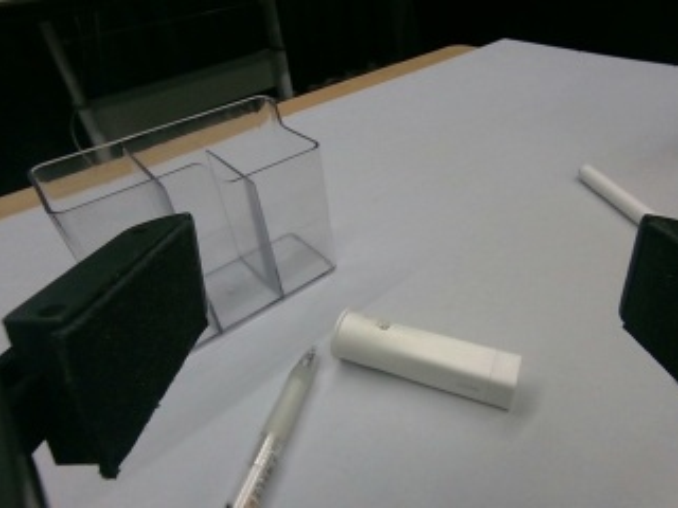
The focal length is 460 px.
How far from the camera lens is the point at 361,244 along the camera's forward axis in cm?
32.4

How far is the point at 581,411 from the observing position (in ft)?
0.655

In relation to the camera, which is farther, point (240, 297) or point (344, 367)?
point (240, 297)

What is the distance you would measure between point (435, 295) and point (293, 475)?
0.128 meters

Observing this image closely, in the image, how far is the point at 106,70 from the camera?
1883mm

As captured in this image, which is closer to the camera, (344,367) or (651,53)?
(344,367)

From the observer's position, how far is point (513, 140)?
0.422m

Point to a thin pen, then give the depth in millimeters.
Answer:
(274, 430), 210 millimeters

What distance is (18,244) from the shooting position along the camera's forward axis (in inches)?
15.08

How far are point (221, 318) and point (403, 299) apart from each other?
0.106m

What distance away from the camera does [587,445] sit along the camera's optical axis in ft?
0.614

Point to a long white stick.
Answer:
[615, 191]

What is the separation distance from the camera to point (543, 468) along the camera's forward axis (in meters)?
0.183

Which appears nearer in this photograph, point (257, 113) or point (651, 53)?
point (257, 113)

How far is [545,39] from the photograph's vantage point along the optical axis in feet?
3.415

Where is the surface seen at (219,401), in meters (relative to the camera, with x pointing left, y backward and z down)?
(0.059, -0.235, 0.073)

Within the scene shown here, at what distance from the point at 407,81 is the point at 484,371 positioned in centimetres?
48.1

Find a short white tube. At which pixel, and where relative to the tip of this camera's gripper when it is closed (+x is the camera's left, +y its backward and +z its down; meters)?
(429, 356), offset (-0.023, -0.103, 0.046)

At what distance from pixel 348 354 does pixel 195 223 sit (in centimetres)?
9.9

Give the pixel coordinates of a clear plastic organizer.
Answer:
(191,202)

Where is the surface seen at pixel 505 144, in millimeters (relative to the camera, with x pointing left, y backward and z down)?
(-156, -419, -102)
